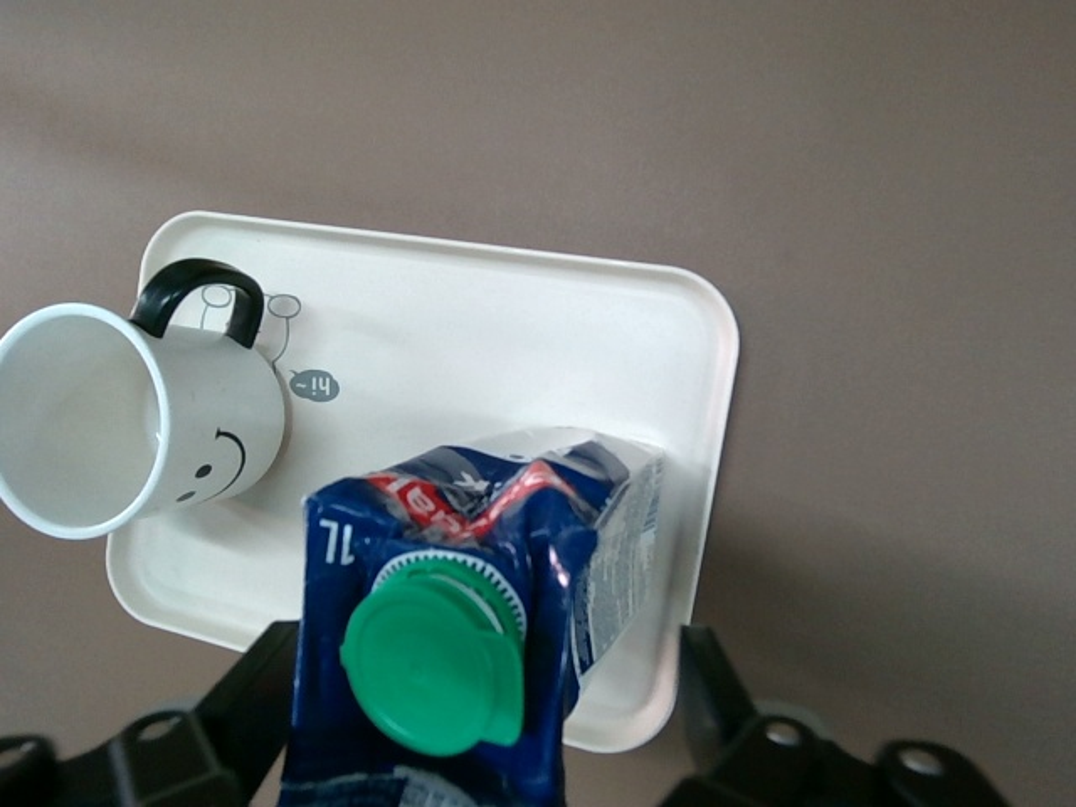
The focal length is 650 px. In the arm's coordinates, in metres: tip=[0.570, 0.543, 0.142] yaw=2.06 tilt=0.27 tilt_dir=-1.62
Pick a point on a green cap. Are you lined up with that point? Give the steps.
Green cap: pixel (431, 651)
Going straight down, the gripper lands at: (499, 642)
Gap right in the picture ≈ 0.004 m
Gap up in the picture ≈ 0.017 m
Picture right, in the arm's axes = (cos(yaw), sin(yaw)) = (cos(2.06), sin(2.06)) = (-0.470, 0.883)
Picture up, in the arm's axes = (-sin(yaw), cos(yaw)) = (-0.883, -0.470)
Move = gap right × picture right + gap up × picture up = 0.004 × (-0.470, 0.883) + 0.017 × (-0.883, -0.470) = (-0.017, -0.004) m
New position = tip + move = (0.570, 0.543) + (-0.017, -0.004) = (0.553, 0.539) m
Distance to move = √((-0.017)² + (-0.004)²) = 0.017 m
Lined up (within 0.02 m)? 0.017 < 0.02, so yes
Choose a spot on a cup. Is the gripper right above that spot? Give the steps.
Cup: pixel (131, 421)
Going straight down, the gripper lands at: (499, 642)
Gap right in the picture ≈ -0.224 m
Gap up in the picture ≈ 0.057 m
Picture right, in the arm's axes = (cos(yaw), sin(yaw)) = (cos(2.06), sin(2.06)) = (-0.470, 0.883)
Picture up, in the arm's axes = (-sin(yaw), cos(yaw)) = (-0.883, -0.470)
Move = gap right × picture right + gap up × picture up = -0.224 × (-0.470, 0.883) + 0.057 × (-0.883, -0.470) = (0.055, -0.225) m
New position = tip + move = (0.570, 0.543) + (0.055, -0.225) = (0.625, 0.318) m
Distance to move = √(0.055² + (-0.225)²) = 0.232 m
Lined up (within 0.02 m)? 0.232 ≥ 0.02, so no
